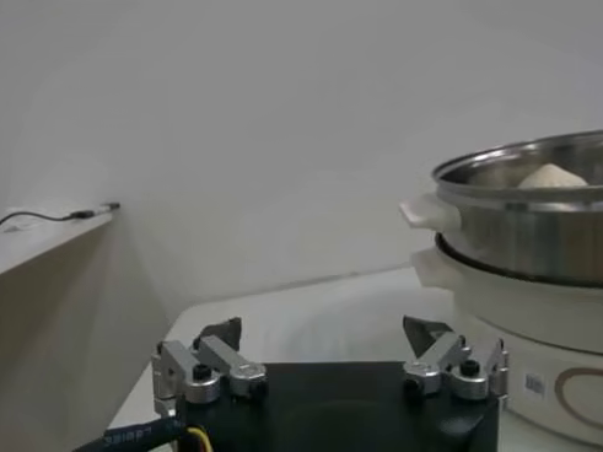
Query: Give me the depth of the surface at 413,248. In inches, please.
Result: ~29.9 inches
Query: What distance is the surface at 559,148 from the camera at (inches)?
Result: ~19.4 inches
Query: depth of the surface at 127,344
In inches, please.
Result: ~32.0 inches
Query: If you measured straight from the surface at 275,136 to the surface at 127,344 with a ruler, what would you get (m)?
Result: ~0.513 meters
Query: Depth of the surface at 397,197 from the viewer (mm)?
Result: ~735 millimeters
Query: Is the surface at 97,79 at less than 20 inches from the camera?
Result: no
